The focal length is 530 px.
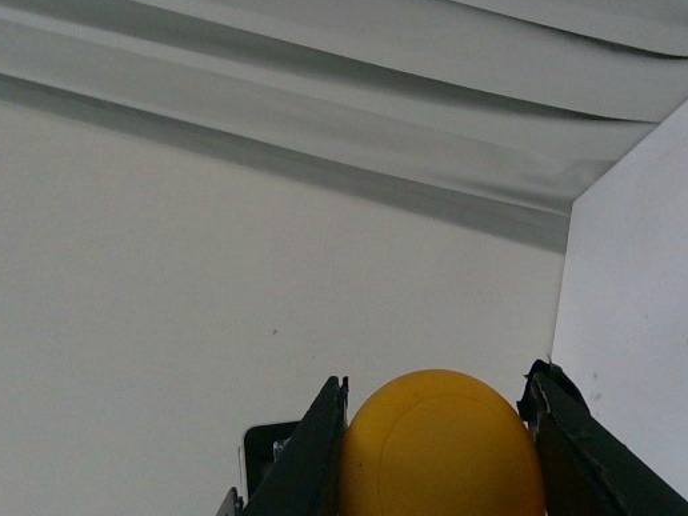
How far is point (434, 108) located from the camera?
0.688m

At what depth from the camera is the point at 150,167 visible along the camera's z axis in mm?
893

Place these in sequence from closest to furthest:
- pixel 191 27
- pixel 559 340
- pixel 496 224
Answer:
pixel 191 27
pixel 559 340
pixel 496 224

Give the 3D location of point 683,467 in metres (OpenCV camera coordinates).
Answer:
(0.311, 0.192, 0.464)

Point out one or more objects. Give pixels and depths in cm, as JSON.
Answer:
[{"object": "yellow button", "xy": [439, 474], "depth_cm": 8.3}]

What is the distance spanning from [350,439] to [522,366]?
31.70 inches

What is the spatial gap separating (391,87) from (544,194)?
363 millimetres

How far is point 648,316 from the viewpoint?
0.587 m

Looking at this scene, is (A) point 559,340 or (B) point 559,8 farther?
(A) point 559,340

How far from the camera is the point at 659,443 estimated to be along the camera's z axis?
508 millimetres

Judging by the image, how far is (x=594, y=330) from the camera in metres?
0.706

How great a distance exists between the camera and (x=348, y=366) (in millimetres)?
823

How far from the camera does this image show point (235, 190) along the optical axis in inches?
34.97

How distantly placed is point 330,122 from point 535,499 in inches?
29.64

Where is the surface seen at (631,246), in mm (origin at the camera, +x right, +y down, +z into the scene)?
(368, -15, 659)

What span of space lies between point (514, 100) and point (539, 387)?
626 mm

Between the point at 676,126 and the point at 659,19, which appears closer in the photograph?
the point at 659,19

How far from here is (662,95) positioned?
0.601 m
